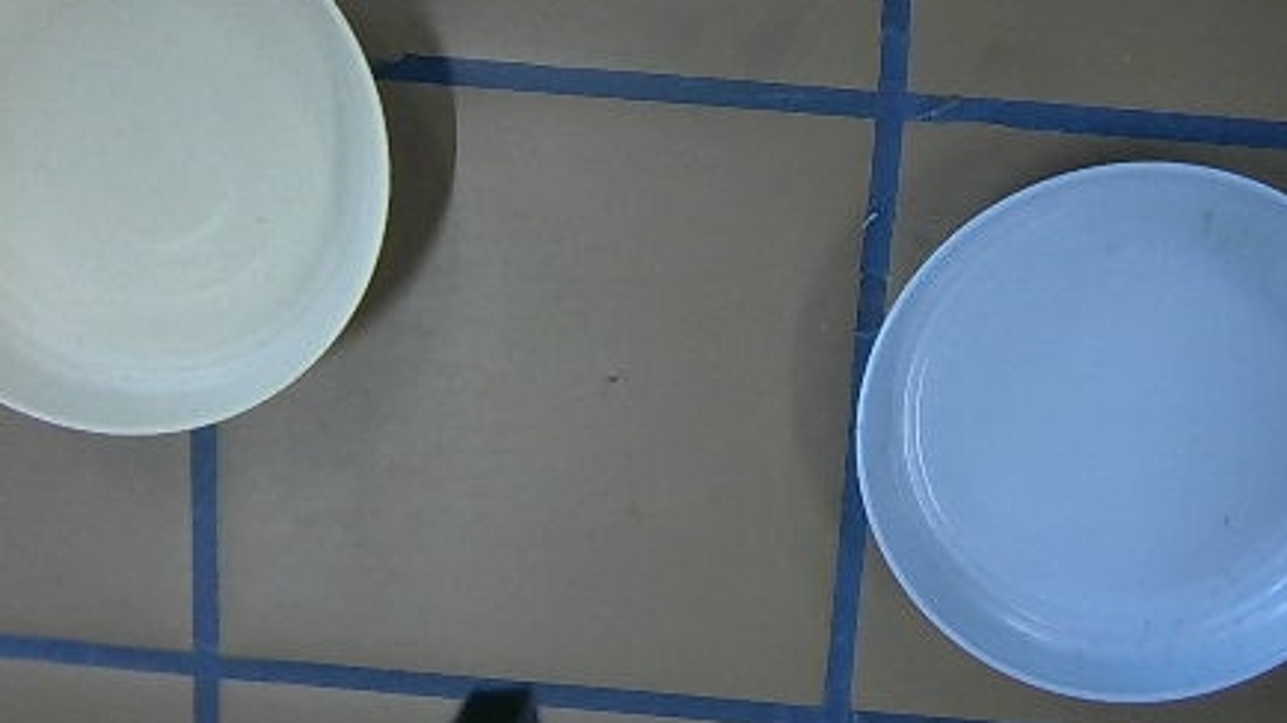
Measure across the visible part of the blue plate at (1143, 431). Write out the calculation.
Real span ~ 20.1 cm
Edge pixels: (1143, 164), (1143, 703)
Span in the image = 703 - 164 = 539 px
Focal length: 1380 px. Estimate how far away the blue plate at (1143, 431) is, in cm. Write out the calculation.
Depth = focal length * real span / span in the image = 1380 * 20.1 / 539 = 51.5 cm
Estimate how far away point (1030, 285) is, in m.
0.499
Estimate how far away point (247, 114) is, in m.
0.493
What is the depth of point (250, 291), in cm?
50.3
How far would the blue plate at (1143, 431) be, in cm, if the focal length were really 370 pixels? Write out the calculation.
Depth = focal length * real span / span in the image = 370 * 20.1 / 539 = 13.8 cm
